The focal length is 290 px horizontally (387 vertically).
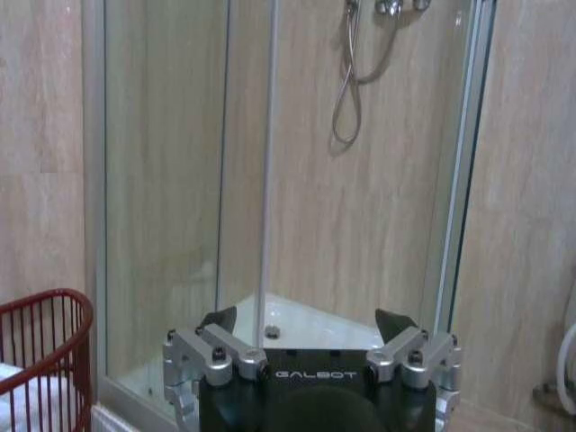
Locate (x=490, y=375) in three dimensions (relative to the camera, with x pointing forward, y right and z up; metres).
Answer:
(1.073, 0.738, -0.435)

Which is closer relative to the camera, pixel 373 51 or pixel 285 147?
pixel 373 51

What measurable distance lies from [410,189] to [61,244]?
1.12m

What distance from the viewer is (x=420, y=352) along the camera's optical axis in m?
0.14

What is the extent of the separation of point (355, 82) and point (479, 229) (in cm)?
64.4

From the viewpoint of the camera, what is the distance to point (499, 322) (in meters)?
1.06

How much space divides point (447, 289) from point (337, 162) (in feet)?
2.05

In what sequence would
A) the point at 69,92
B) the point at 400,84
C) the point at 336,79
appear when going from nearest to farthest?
the point at 69,92 < the point at 400,84 < the point at 336,79

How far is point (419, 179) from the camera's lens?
114.6cm

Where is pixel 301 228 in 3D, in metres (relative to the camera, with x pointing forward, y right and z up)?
(1.336, 0.051, -0.033)

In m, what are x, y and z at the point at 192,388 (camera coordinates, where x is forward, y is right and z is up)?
(0.158, -0.053, -0.069)

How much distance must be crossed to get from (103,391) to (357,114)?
1.12 meters

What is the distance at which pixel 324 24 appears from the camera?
4.184 ft

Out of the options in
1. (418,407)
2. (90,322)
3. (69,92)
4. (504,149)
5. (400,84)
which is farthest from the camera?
(400,84)

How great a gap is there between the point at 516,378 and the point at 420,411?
1.24 meters

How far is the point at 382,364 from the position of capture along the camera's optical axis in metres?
0.14

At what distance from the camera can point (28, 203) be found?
626mm

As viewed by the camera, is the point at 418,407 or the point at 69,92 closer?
the point at 418,407

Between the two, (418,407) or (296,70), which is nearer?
(418,407)

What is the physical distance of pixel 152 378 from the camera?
769 millimetres

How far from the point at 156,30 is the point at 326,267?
914 mm

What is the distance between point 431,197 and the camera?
1044mm

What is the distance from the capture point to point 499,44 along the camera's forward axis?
102.9cm
